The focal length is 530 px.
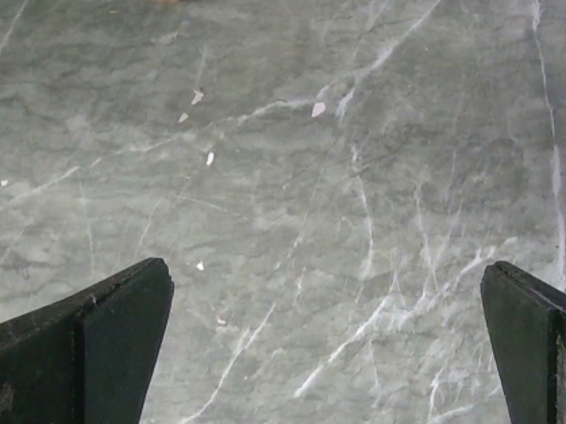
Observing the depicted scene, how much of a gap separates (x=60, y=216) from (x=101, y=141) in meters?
0.054

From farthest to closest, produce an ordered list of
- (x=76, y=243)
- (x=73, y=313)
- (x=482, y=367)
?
1. (x=76, y=243)
2. (x=482, y=367)
3. (x=73, y=313)

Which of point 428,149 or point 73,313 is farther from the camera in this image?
point 428,149

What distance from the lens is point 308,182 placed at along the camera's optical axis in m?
0.336

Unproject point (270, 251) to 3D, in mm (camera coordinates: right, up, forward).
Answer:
(-7, -25, 334)

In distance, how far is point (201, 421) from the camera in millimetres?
329

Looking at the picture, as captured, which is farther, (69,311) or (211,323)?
(211,323)

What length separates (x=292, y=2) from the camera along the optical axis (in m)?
0.347

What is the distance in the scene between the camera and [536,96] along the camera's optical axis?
328 millimetres

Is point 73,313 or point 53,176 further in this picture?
point 53,176

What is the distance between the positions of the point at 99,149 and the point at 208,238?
0.295 ft

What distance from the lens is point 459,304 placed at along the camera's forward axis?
12.64 inches

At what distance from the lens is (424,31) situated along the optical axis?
1.109 feet

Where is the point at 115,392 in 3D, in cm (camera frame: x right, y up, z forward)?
(-3.5, -3.8, 11.7)

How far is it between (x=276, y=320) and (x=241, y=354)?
2.9cm

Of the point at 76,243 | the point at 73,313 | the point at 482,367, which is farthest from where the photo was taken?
the point at 76,243

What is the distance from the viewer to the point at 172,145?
346 millimetres

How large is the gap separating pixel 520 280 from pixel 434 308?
21.0 centimetres

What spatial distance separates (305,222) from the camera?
0.334 meters

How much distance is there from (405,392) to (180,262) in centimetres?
16.0

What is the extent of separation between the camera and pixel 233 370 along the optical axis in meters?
0.330

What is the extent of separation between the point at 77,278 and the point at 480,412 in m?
0.261

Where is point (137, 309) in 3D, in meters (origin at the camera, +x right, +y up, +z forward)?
(-0.033, -0.023, 0.128)
